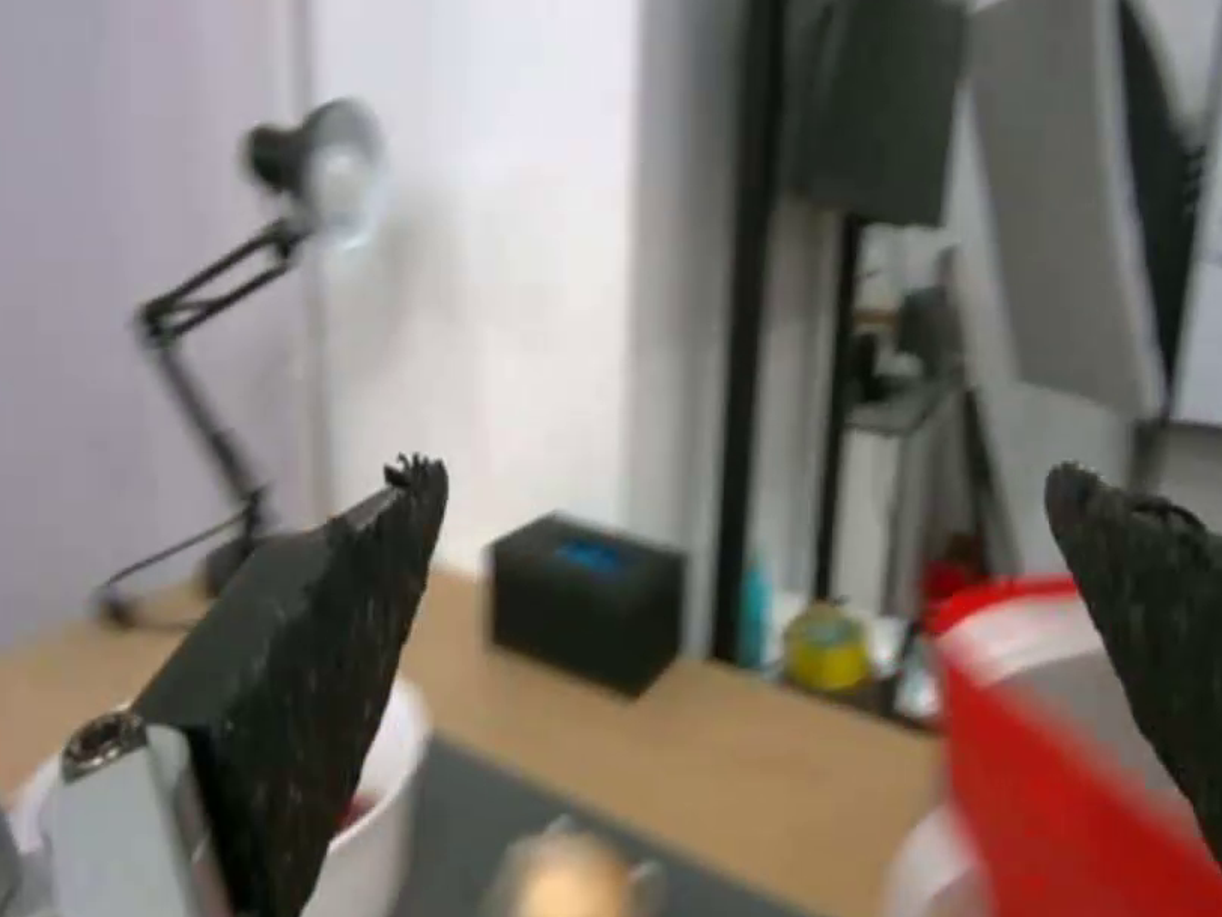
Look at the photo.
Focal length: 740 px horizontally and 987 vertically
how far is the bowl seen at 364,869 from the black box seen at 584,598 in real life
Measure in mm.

344

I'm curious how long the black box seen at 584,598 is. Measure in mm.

215

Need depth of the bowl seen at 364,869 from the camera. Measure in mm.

457

